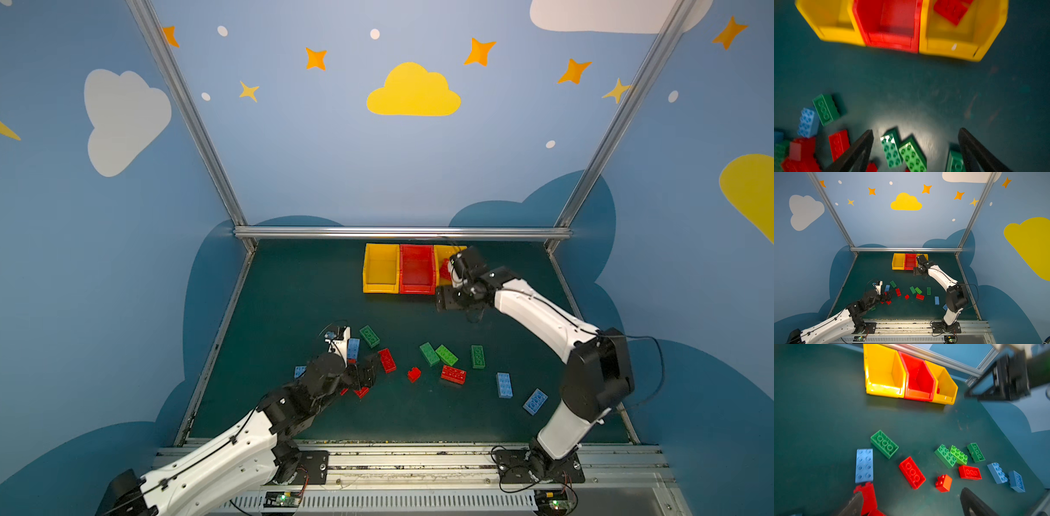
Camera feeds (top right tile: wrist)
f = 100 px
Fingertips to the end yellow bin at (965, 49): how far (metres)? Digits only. 0.163
